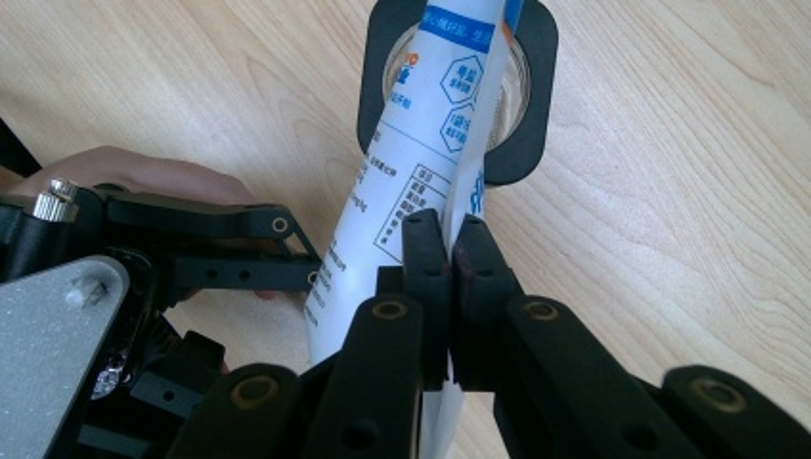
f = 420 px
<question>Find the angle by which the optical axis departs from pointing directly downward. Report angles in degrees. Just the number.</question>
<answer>3</answer>
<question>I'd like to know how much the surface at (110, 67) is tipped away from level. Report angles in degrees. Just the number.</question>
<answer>0</answer>
